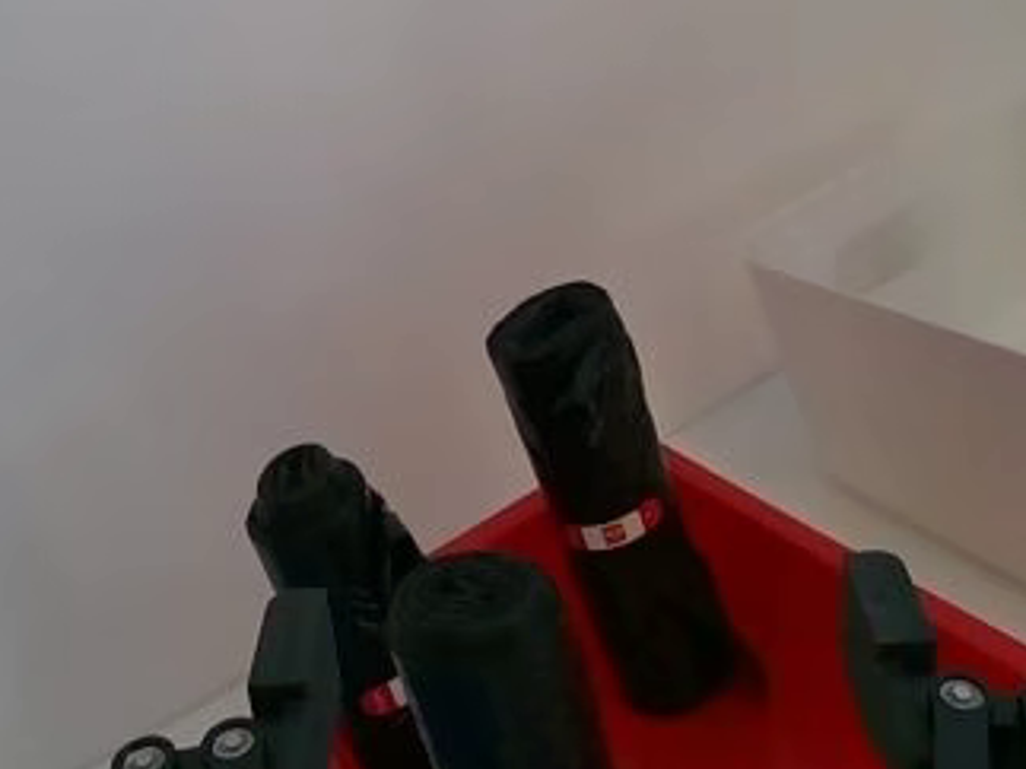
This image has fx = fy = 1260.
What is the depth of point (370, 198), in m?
0.528
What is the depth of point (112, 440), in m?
0.490
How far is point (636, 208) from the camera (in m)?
0.596
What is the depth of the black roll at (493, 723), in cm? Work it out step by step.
Real size ≈ 3.9 cm
Edges: (426, 745), (590, 693)
Size in the image = √((590 − 426)² + (745 − 693)²) = 172 px
Distance from the camera = focal length × real size ÷ size in the image = 1260 × 3.9 ÷ 172 = 28.6 cm
